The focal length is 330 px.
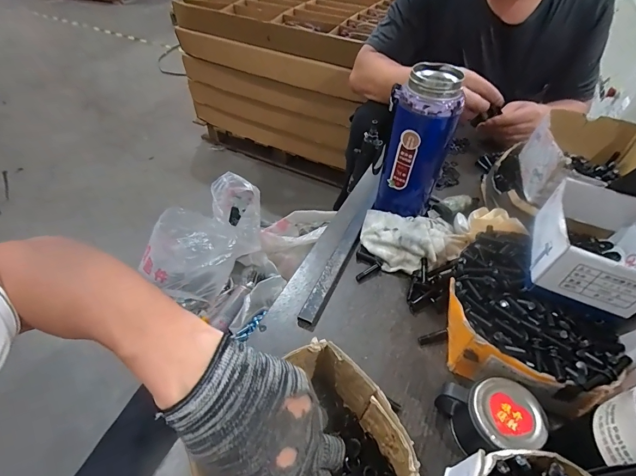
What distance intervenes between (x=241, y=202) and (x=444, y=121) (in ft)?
3.406

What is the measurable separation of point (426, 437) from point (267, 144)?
4.960ft

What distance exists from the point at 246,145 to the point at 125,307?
155.1 cm

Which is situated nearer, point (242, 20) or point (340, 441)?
point (340, 441)

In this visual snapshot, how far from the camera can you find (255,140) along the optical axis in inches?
64.96

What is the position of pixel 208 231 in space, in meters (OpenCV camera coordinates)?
(-0.346, -0.020, 1.060)

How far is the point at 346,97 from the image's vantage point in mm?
1351

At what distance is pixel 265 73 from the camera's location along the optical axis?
4.660 ft

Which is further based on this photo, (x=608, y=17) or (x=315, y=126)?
(x=315, y=126)

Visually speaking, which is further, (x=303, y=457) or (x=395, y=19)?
(x=395, y=19)

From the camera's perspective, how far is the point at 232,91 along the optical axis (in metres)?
1.506

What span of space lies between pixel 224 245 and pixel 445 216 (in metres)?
0.635

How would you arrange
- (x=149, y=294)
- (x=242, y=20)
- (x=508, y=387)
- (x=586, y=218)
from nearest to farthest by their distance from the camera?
(x=149, y=294)
(x=508, y=387)
(x=586, y=218)
(x=242, y=20)

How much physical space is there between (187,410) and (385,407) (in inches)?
5.90

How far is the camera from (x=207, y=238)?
41.83 inches

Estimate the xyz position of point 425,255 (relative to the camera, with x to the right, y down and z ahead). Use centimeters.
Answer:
(14.6, 2.3, 45.2)

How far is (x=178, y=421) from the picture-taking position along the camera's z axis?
0.214 meters

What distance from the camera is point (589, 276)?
29.8 centimetres

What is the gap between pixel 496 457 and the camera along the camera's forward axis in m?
0.248

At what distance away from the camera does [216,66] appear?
1442 mm

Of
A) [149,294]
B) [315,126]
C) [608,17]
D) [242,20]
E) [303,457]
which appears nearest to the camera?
[303,457]

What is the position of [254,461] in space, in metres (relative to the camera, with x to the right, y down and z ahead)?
(-0.041, 0.145, 0.220)

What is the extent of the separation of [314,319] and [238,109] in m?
1.395
